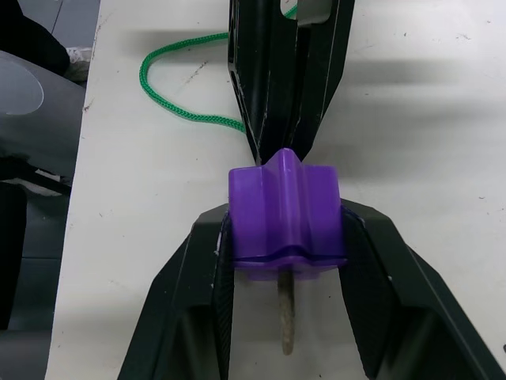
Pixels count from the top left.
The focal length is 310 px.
breadth of the small purple plastic block (meters)	0.03
the small purple plastic block distance from viewpoint (meters)	0.08
